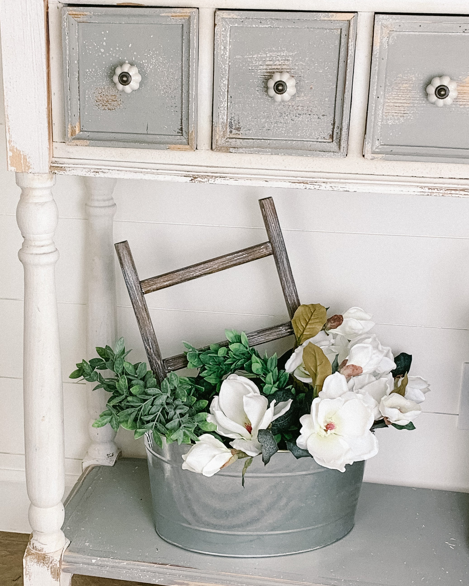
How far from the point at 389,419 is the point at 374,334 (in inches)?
6.1

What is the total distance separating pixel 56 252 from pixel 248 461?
0.39 m

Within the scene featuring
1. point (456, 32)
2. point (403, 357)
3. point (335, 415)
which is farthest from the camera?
point (403, 357)

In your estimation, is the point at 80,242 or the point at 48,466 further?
the point at 80,242

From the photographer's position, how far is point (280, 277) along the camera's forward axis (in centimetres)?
125

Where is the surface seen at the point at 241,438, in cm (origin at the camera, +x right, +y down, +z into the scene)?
(1, 20, 110)

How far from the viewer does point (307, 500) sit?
1.16 m

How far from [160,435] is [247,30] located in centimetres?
56

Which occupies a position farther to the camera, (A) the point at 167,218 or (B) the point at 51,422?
(A) the point at 167,218

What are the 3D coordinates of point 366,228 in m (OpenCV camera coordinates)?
(0.22, -0.11, 1.31)

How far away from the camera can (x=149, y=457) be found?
47.3 inches

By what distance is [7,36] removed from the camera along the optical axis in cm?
94

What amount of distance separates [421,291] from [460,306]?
0.07 meters

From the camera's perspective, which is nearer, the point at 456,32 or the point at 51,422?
the point at 456,32

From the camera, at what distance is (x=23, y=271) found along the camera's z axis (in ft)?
4.56

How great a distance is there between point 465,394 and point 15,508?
875mm

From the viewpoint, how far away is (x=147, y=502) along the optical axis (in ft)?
4.29

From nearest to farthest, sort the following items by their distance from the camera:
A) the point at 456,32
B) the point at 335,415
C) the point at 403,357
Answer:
the point at 456,32
the point at 335,415
the point at 403,357

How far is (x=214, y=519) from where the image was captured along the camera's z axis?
1.17 meters

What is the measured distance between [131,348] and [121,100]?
58 cm

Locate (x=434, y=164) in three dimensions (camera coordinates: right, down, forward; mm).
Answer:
(236, -152, 937)

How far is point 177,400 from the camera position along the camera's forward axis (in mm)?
1132

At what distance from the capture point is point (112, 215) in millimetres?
1334
